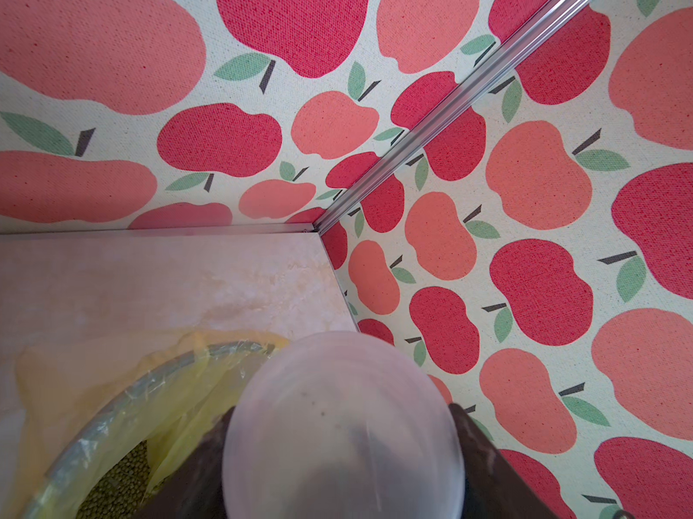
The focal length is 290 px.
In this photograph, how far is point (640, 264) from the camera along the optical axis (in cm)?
45.0

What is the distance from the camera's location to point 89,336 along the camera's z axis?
376mm

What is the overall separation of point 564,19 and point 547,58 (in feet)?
0.172

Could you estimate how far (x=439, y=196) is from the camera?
63.6cm

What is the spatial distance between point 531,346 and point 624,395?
137 mm

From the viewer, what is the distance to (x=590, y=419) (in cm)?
50.9

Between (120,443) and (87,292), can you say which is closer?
(120,443)

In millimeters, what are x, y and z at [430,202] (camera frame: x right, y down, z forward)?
(187, -120, 649)

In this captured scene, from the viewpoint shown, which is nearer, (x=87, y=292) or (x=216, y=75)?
(x=216, y=75)

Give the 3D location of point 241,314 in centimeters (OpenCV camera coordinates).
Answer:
(-19.4, 9.4, 53.5)

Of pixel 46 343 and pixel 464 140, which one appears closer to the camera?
pixel 46 343

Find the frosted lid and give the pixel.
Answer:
(338, 472)

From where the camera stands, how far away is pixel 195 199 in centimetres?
50.5

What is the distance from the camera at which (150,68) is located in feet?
0.976

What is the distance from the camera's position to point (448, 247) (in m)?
0.632

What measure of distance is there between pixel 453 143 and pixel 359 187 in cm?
23.8

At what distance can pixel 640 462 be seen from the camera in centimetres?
47.5

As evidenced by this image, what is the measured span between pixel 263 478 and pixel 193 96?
1.299ft
